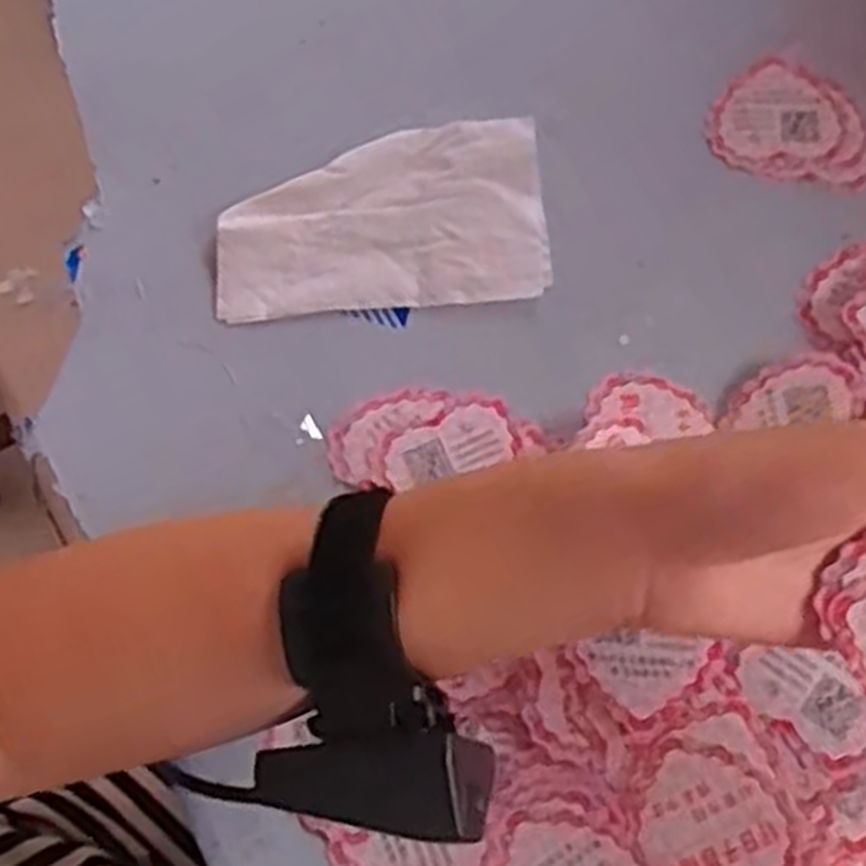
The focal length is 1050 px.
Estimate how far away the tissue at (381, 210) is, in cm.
45.7
